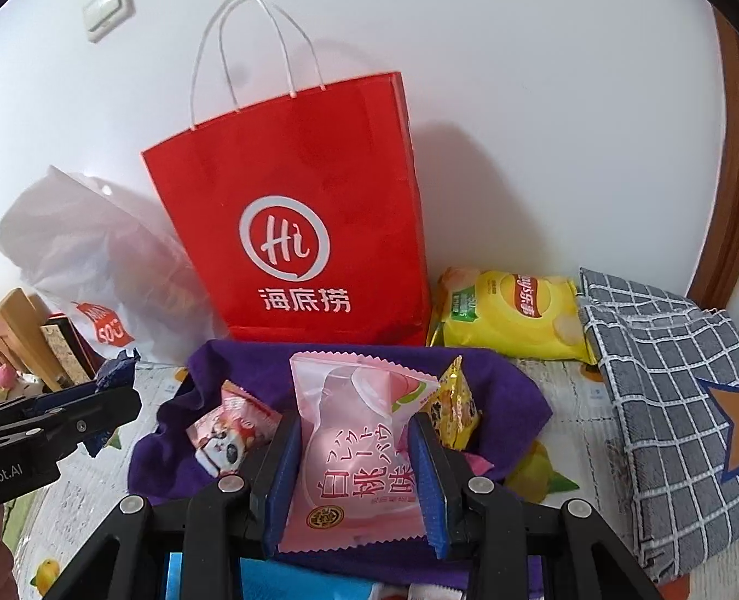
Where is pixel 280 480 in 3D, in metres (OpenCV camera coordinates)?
(-0.023, 0.046, 0.076)

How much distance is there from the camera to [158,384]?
376 mm

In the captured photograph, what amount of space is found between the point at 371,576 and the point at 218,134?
331 mm

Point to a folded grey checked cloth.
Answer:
(678, 401)

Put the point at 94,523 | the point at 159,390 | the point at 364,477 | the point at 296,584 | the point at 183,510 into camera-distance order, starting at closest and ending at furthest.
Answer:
1. the point at 183,510
2. the point at 364,477
3. the point at 296,584
4. the point at 94,523
5. the point at 159,390

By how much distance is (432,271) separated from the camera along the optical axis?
415mm

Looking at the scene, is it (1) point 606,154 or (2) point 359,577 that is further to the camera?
(1) point 606,154

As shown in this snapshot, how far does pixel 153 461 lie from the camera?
0.25 m

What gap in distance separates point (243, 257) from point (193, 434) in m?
0.19

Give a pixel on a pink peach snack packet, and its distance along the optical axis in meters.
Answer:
(354, 455), 0.096 meters

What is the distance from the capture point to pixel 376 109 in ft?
0.63

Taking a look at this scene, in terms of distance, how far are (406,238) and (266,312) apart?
0.561 feet

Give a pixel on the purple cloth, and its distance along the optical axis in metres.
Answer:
(507, 395), 0.265 metres

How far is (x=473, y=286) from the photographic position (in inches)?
13.83

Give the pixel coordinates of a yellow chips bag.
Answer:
(507,307)

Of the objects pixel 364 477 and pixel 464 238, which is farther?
pixel 464 238

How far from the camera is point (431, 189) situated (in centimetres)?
36.0

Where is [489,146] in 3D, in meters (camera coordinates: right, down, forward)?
(0.129, -0.167, 0.320)

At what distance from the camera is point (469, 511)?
0.219ft

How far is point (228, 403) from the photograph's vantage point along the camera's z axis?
0.907 ft

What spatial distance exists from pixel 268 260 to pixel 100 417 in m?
0.21
